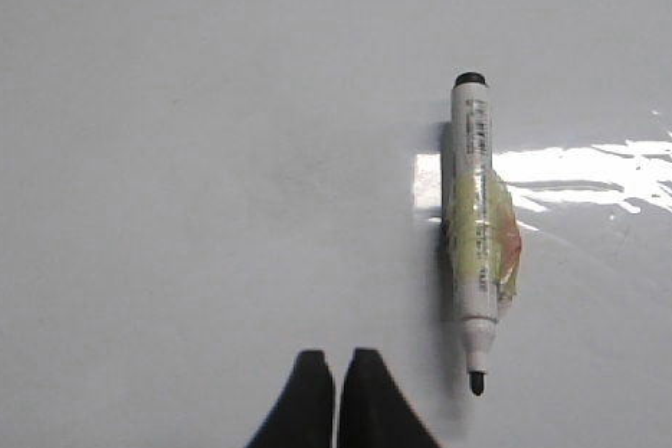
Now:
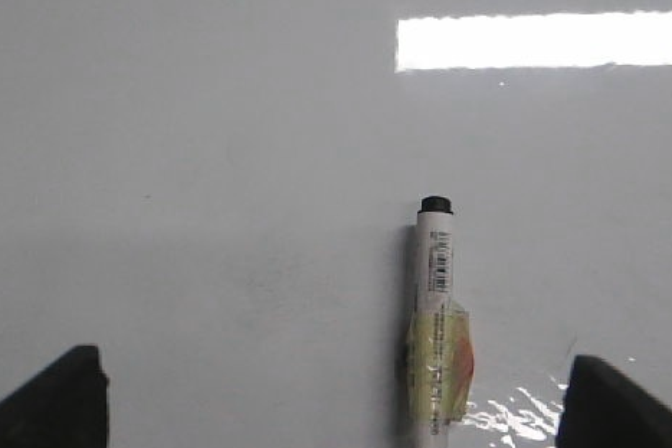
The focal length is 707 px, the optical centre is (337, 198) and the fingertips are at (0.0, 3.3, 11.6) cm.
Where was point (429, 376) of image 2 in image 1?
[473, 233]
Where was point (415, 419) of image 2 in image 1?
[460, 281]
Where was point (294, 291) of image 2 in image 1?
[324, 183]
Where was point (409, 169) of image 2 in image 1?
[441, 61]
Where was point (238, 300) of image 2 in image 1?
[265, 192]
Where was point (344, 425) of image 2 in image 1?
[382, 313]
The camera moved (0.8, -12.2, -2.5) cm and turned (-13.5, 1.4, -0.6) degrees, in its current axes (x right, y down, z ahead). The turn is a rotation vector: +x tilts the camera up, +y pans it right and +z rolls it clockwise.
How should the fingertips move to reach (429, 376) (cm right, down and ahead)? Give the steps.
In image 1: (473, 233)
Lens distortion: small
With the camera's turn undone = (473, 233) rotated by (13.5, -1.4, 0.6) degrees = (458, 66)
Disparity in y = 66 − 376 = -310 px
Pixels from centre = 66 − 198 = -132 px
Depth = (focal length × move down − pixels from centre × move ahead) / disparity = (707 × (-12.2) − (-132) × (-2.5)) / (-310) = (-8625.4 − 330) / (-310) = -8955.4 / (-310) = 28.9 cm
Right of the camera = (x − centre x) × depth / focal length = (429 − 337) × 28.9 / 707 = 3.8 cm
Down from the camera = (y − centre y) × depth / focal length = (376 − 198) × 28.9 / 707 = 7.3 cm
From the fingertips = (right, down, depth) − fingertips = (3.8, 7.3, 28.9) − (0.0, 3.3, 11.6) = (3.8, 4.0, 17.3) cm
Would closing now pinch that exact spot? no
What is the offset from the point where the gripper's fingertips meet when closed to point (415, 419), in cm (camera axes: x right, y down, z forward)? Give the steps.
In image 1: (460, 281)
Lens distortion: small
With the camera's turn undone = (460, 281) rotated by (13.5, -1.4, 0.6) degrees = (442, 115)
Disparity in y = 115 − 419 = -304 px
Pixels from centre = 115 − 198 = -83 px
Depth = (focal length × move down − pixels from centre × move ahead) / disparity = (707 × (-12.2) − (-83) × (-2.5)) / (-304) = (-8625.4 − 207.5) / (-304) = -8832.9 / (-304) = 29.1 cm
Right of the camera = (x − centre x) × depth / focal length = (415 − 337) × 29.1 / 707 = 3.2 cm
Down from the camera = (y − centre y) × depth / focal length = (419 − 198) × 29.1 / 707 = 9.1 cm
From the fingertips = (right, down, depth) − fingertips = (3.2, 9.1, 29.1) − (0.0, 3.3, 11.6) = (3.2, 5.8, 17.5) cm
Would closing now pinch that exact spot? no
